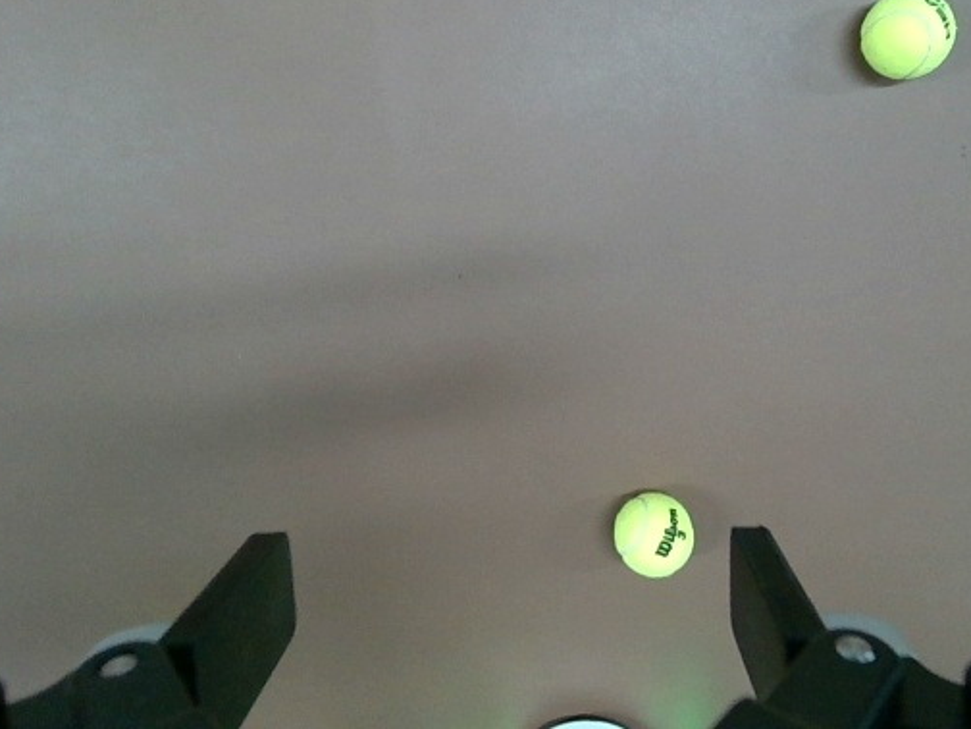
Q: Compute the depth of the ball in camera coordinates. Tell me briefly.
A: 61.8 cm.
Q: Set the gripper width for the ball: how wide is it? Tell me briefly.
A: Around 6.8 cm, I'd say.
